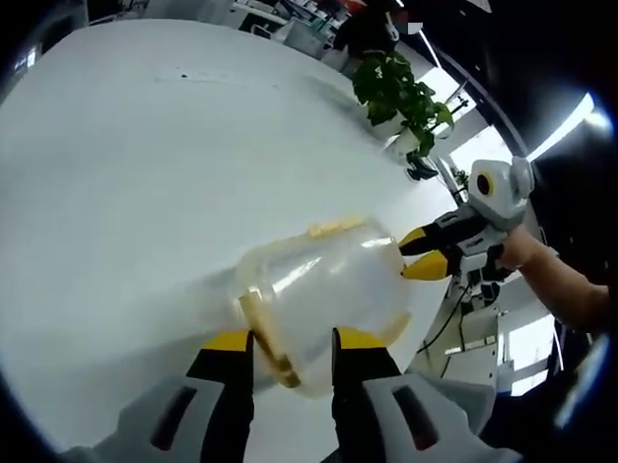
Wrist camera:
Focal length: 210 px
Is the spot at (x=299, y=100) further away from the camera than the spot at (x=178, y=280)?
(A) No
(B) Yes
(B) Yes
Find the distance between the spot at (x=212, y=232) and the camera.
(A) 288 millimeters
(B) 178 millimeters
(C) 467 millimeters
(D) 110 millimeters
(B) 178 millimeters
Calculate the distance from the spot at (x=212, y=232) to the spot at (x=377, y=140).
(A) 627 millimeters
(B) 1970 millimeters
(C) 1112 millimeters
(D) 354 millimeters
(A) 627 millimeters
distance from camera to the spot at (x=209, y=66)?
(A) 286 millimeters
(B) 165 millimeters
(A) 286 millimeters
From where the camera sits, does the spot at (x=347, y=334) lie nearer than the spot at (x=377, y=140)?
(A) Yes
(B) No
(A) Yes
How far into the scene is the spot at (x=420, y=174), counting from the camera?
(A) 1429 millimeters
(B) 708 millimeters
(B) 708 millimeters
